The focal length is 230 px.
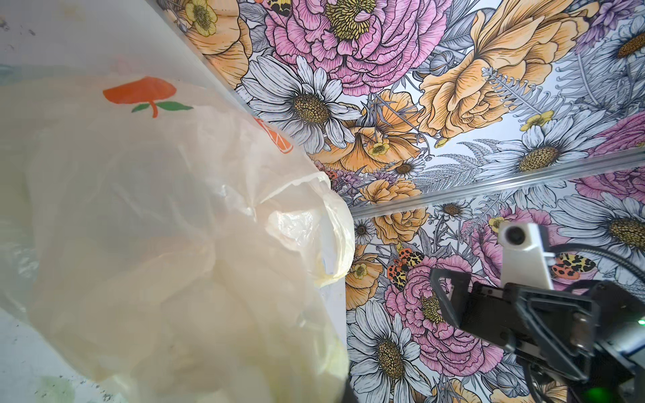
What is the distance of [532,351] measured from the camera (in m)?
0.232

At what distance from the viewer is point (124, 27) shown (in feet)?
1.130

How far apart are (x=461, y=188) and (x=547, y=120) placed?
31.5 cm

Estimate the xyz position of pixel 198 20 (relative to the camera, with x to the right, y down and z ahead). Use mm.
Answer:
(-228, -319, 444)

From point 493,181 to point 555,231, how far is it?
21.7 cm

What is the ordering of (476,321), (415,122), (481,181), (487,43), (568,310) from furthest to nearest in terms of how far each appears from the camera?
(481,181), (415,122), (487,43), (476,321), (568,310)

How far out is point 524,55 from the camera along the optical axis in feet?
1.581

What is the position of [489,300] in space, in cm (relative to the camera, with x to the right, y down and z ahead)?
(21.5, 12.2, 27.7)

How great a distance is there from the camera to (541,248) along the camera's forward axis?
0.260 metres

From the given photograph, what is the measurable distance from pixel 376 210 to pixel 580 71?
2.243ft

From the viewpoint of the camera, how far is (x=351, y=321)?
2.888 feet

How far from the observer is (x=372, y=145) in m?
0.707

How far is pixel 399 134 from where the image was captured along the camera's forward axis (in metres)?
0.670

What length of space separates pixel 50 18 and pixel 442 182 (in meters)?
1.007

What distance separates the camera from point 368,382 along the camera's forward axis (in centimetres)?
77.0

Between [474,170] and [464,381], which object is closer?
[464,381]

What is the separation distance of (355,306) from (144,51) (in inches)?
36.78

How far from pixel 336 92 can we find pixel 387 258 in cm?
64.7

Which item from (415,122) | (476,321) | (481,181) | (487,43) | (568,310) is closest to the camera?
(568,310)

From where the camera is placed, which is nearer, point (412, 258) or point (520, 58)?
point (520, 58)

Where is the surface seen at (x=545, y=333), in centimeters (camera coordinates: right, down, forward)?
(19.7, 11.2, 19.4)

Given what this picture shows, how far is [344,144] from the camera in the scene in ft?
2.331

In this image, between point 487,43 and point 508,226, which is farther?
point 487,43
